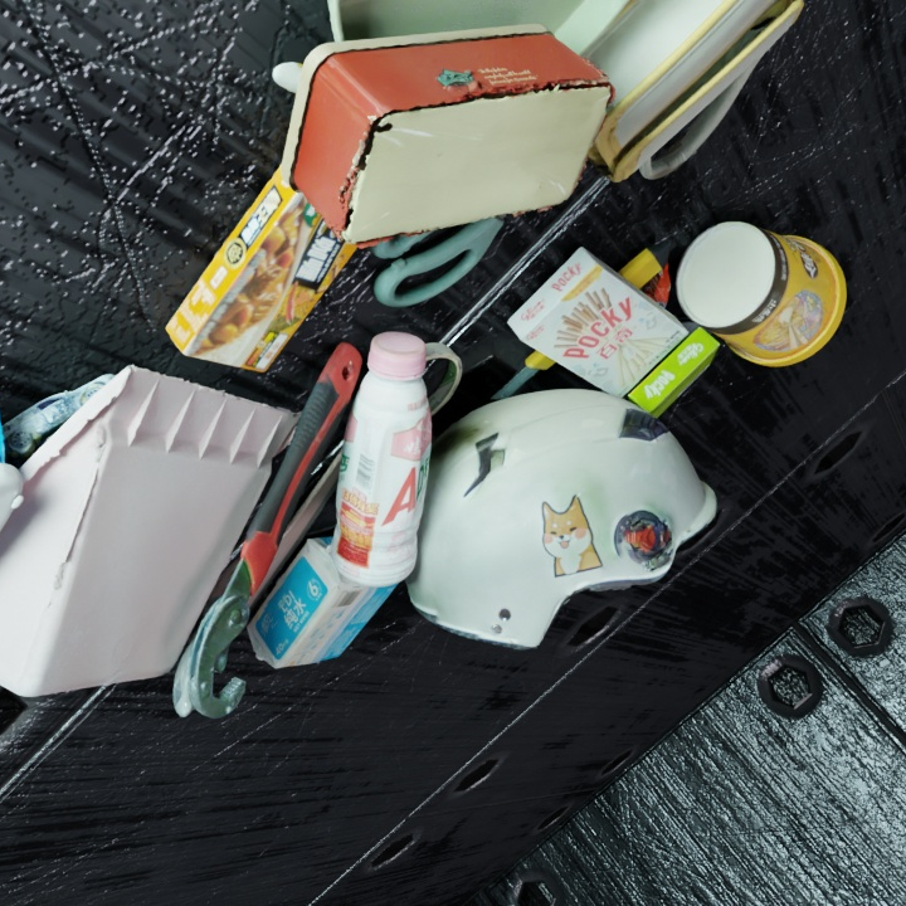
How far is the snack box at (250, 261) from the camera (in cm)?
68.9
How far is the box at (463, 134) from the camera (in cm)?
61.8
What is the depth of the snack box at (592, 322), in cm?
95.2
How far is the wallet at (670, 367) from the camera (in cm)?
112.2
